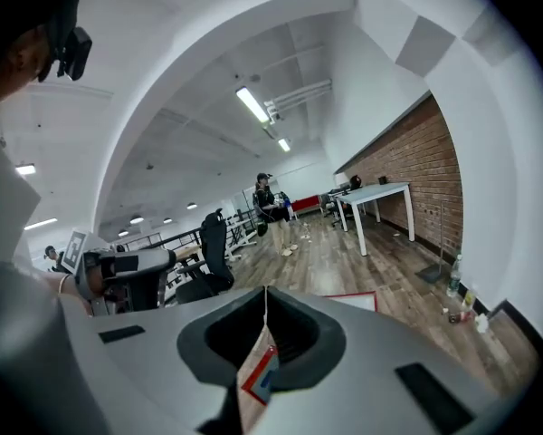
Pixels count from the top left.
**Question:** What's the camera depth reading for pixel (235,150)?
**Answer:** ~15.7 ft

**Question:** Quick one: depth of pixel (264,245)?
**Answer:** ~11.8 ft

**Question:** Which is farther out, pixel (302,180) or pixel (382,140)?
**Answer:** pixel (302,180)

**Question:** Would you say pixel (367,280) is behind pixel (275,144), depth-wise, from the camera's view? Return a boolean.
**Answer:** false

